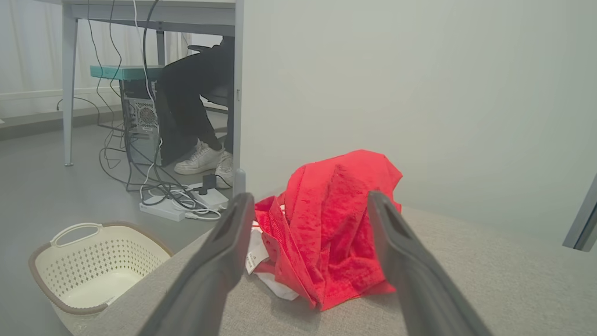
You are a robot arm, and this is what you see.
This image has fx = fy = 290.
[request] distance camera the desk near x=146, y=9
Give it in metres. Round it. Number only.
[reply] 0.97
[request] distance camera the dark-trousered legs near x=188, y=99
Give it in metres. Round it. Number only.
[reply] 1.58
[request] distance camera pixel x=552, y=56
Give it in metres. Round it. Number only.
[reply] 0.58
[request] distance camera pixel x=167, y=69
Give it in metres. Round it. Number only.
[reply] 1.37
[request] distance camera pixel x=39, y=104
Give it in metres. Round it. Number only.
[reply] 2.03
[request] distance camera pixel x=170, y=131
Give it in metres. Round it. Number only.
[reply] 1.53
